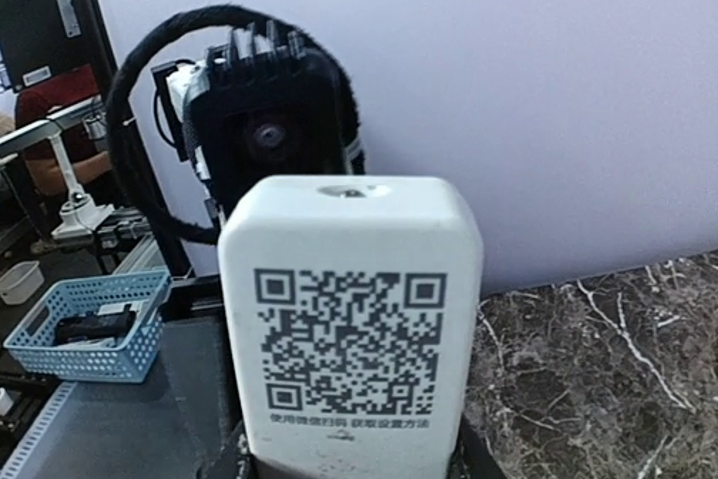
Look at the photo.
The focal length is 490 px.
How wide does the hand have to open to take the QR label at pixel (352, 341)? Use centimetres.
2.7
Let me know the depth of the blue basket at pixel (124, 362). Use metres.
0.651
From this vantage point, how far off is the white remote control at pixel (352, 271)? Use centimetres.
6.7
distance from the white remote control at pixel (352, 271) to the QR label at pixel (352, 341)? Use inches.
0.5
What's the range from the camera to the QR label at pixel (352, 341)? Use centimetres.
7.1
